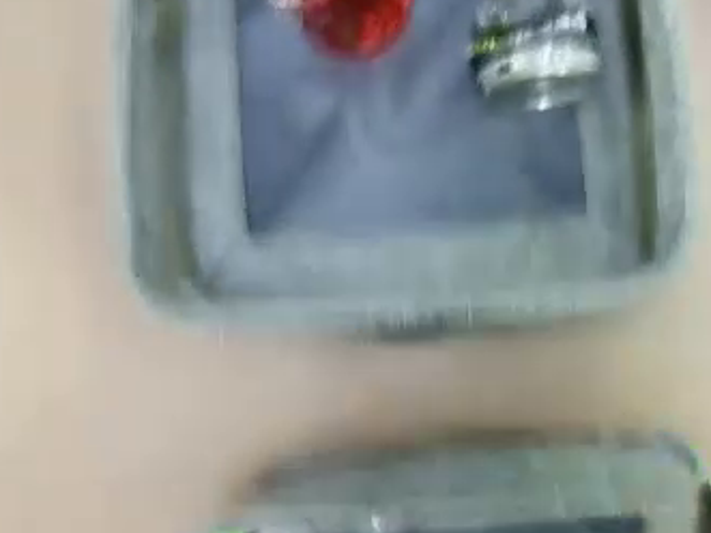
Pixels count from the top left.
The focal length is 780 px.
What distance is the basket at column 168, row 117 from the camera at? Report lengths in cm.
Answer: 34.4 cm
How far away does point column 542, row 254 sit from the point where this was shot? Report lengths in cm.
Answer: 34.6 cm
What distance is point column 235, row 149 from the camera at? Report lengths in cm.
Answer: 36.9 cm
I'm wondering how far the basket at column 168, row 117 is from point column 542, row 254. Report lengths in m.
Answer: 0.180 m
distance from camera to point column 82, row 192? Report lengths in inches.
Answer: 15.5 in
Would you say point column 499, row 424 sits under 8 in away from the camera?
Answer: No
